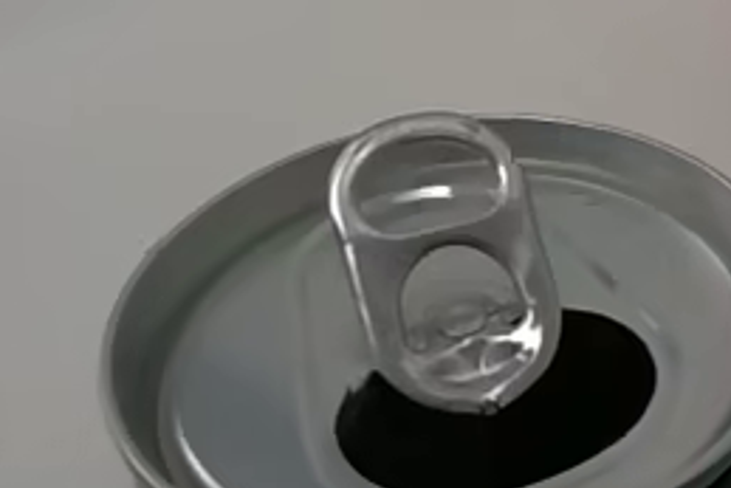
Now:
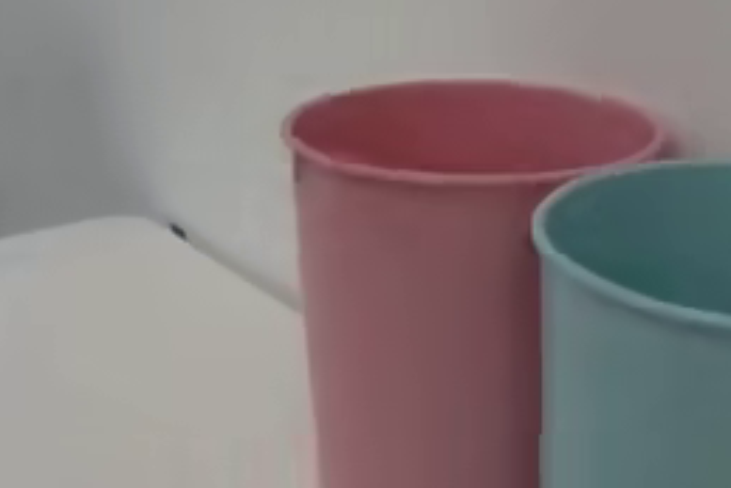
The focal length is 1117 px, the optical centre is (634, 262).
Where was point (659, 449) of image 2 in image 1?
out of view
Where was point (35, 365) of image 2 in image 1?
out of view
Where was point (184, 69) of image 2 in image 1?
out of view
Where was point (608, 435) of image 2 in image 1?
out of view
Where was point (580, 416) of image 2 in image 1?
out of view
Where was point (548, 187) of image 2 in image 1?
out of view
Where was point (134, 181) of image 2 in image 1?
out of view
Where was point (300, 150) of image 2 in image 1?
out of view
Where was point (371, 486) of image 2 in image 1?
out of view
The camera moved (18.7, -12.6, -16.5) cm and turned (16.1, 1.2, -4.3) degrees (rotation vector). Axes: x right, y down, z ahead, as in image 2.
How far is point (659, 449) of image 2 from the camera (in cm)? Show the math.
Match in image 1: out of view, so can't triangulate
Estimated depth ≈ 32.9 cm
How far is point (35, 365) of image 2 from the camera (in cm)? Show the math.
Match in image 1: out of view, so can't triangulate
Estimated depth ≈ 71.4 cm
